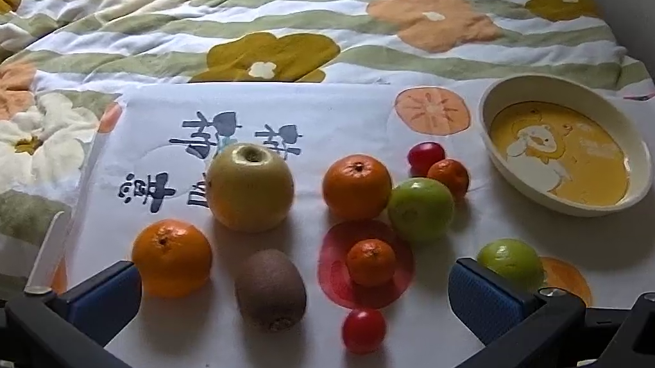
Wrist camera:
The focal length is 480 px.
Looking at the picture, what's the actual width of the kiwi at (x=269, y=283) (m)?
0.048 m
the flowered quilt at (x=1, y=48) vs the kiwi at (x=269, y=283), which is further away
the flowered quilt
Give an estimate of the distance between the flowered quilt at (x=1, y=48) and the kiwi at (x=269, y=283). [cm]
100.7 cm
